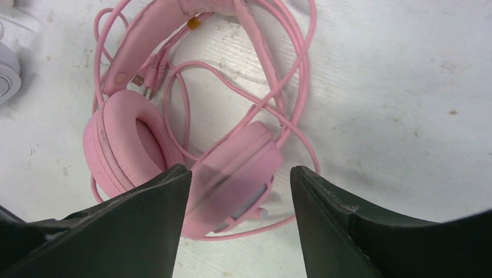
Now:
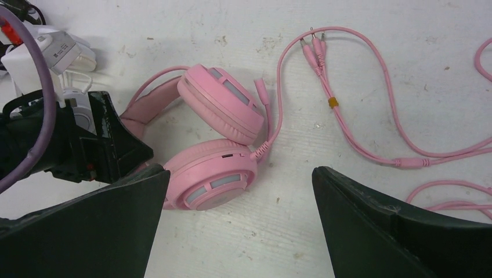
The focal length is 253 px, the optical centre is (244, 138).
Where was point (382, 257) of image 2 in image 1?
on the gripper
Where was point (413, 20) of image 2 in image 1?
[435, 31]
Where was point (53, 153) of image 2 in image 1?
moved
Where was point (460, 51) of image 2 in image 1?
[479, 94]
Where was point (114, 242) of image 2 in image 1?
on the gripper
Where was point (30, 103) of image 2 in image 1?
moved
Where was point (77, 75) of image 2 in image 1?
out of view
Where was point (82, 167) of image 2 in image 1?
moved
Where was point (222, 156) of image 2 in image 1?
moved
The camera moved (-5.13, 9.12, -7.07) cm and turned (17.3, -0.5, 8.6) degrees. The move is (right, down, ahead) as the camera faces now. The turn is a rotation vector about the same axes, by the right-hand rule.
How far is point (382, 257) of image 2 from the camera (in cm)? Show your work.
Match in image 1: it moves with the camera, so can't triangulate
Depth by eye ~ 7.6 cm
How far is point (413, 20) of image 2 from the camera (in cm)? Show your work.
Match in image 1: (435, 31)
Lens distortion: small
Without the rotation = (435, 31) rotated by (-17.3, 0.5, -8.6) degrees = (410, 88)
Shift in y = 88 - 20 = 68 px
Pixels from centre = 88 - 138 = -50 px
Depth = (focal length * move down - pixels from centre * move ahead) / shift = (253 * 9.12 - (-50) * (-7.07)) / 68 = (2307.36 - 353.5) / 68 = 1953.86 / 68 = 28.7 cm
